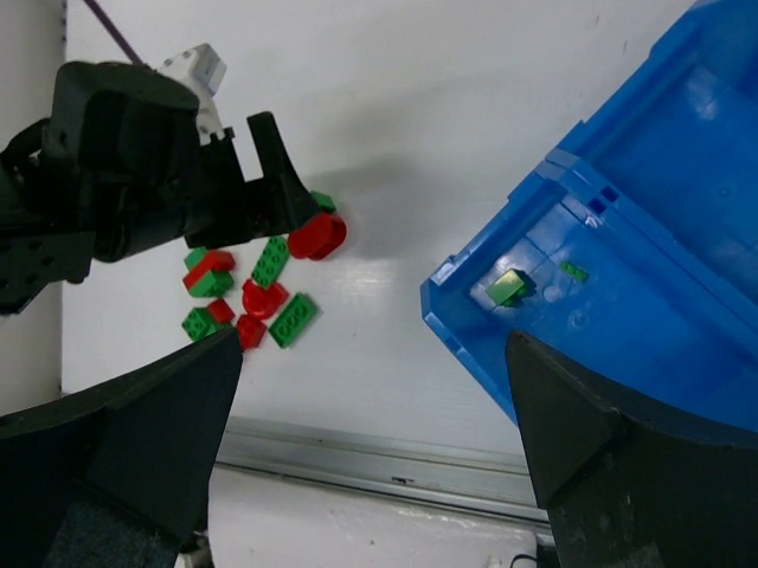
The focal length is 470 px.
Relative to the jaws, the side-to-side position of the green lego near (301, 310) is 97 mm to the left.
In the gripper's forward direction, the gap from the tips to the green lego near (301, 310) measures 238 mm.
